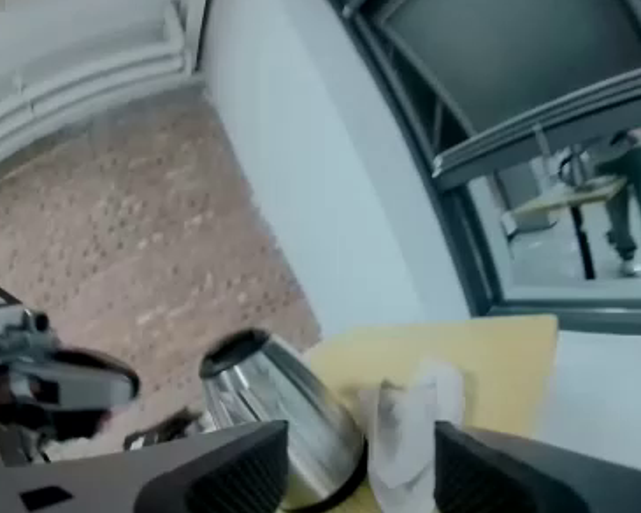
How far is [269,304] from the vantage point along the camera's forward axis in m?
1.778

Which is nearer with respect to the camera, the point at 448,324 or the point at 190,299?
the point at 448,324

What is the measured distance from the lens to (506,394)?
0.850ft

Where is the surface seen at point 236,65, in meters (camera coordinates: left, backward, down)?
(0.514, -1.419, -1.132)

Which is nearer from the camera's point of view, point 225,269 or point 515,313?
point 515,313

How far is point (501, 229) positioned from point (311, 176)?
881 millimetres

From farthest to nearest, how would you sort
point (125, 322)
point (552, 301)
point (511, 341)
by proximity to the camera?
point (125, 322) → point (552, 301) → point (511, 341)

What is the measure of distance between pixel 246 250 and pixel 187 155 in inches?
31.38

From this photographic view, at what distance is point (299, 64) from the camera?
0.944m

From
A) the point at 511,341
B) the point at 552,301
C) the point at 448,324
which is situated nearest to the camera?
the point at 511,341

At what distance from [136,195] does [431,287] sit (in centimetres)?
183.9

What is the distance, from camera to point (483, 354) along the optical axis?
363 millimetres

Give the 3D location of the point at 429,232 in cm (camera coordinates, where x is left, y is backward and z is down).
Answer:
(-38.9, -90.7, -9.2)

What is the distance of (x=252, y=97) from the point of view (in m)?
1.416

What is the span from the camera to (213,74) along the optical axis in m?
1.798

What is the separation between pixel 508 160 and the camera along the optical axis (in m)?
0.695

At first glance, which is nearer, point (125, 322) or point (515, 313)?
point (515, 313)

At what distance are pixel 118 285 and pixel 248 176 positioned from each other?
3.656 feet

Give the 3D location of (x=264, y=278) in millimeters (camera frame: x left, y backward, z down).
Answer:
(383, -1796, 145)

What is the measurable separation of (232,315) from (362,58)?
1565 millimetres

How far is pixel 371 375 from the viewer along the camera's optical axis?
1.719ft

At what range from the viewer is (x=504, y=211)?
1.066m

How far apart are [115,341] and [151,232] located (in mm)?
721
